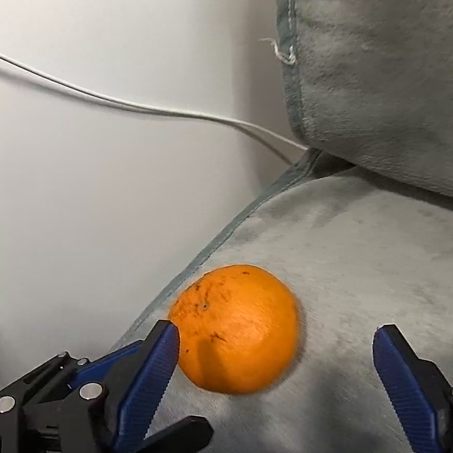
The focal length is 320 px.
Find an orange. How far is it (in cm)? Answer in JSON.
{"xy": [237, 320], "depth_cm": 13.9}
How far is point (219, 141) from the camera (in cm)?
22.3
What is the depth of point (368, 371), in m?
0.144
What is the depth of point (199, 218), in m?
0.243
